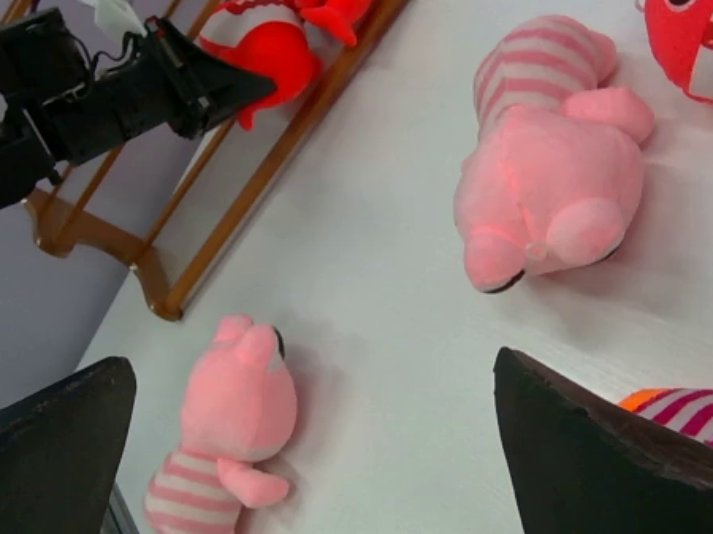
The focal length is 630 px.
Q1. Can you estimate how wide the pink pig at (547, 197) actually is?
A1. The physical width of the pink pig at (547, 197) comes out to 90 mm.

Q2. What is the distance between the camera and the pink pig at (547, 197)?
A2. Seen from the camera, the pink pig at (547, 197) lies at a depth of 331 mm.

